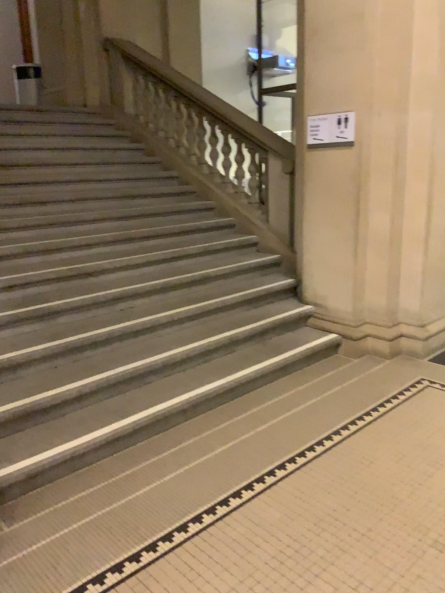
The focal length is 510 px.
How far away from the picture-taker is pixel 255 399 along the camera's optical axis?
3.33 metres

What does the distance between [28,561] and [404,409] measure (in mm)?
2220

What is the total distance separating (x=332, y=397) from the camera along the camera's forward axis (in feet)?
10.9

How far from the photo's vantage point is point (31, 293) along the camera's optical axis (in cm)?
352

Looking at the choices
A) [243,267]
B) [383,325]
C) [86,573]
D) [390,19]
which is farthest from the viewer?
[243,267]

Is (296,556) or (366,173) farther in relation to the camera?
(366,173)

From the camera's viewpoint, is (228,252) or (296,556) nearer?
(296,556)

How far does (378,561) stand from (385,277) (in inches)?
93.7

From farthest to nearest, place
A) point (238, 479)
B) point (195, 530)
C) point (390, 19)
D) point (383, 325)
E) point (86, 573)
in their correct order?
point (383, 325), point (390, 19), point (238, 479), point (195, 530), point (86, 573)

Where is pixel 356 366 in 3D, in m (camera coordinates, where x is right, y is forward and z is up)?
(0.99, 3.80, -0.52)

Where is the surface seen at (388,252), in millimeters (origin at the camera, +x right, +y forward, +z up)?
(1260, 3894, 332)

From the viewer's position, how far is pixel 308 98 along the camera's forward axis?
12.8 ft

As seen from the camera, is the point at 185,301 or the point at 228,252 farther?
the point at 228,252

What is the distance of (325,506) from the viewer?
2291 millimetres

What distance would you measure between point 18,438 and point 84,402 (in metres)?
0.41

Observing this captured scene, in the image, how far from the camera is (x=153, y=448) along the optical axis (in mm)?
2789

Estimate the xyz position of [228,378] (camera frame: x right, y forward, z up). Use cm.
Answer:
(4, 334, -53)

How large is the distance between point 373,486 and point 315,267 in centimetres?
211

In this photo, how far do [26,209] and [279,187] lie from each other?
229 cm

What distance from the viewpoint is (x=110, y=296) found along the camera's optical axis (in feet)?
12.3

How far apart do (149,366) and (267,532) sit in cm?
139

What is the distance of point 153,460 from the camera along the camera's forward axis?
2.69 m

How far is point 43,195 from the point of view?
456 centimetres
